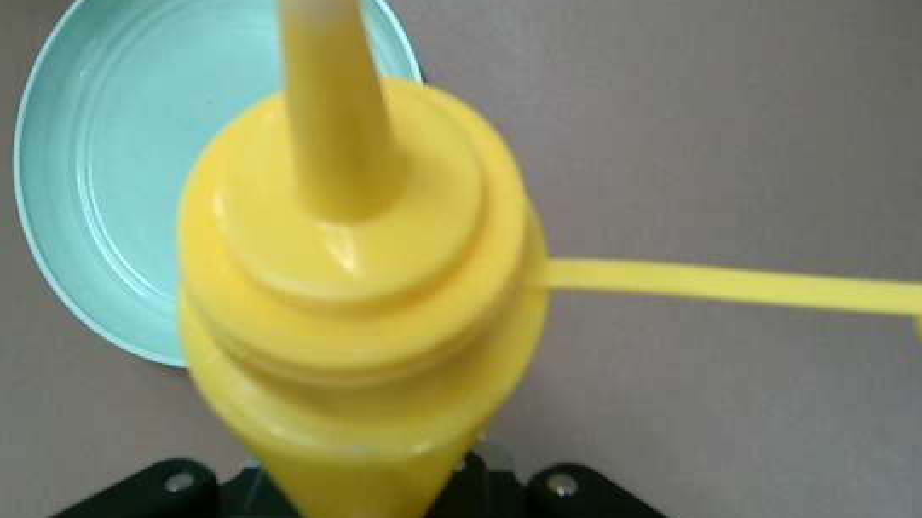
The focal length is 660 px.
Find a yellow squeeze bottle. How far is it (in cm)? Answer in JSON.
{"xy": [360, 241], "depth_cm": 6.5}
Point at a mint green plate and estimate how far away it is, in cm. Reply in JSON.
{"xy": [164, 51], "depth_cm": 32.4}
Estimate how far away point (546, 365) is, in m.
0.285
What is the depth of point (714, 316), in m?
0.276
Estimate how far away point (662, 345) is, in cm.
27.8
